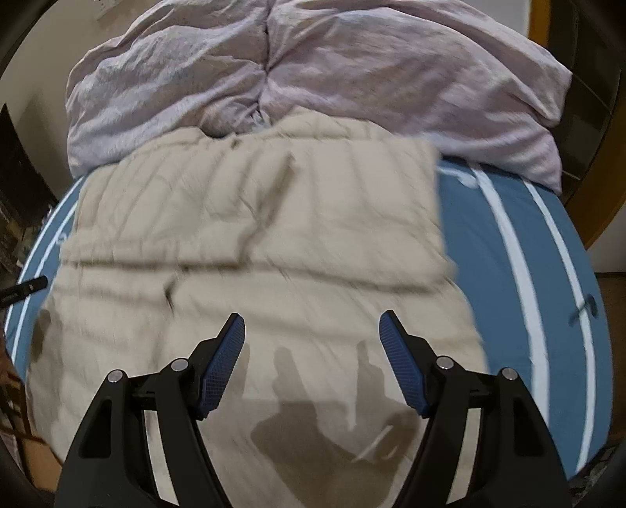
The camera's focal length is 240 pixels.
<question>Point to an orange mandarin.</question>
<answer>I can't find the orange mandarin in this picture.</answer>
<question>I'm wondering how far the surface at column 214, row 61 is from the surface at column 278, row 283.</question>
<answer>Around 38.4 centimeters.</answer>
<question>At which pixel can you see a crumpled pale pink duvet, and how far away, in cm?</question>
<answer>column 352, row 78, 27.2 centimeters</answer>
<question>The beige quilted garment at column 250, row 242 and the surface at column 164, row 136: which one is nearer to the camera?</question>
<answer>The beige quilted garment at column 250, row 242, I think.</answer>
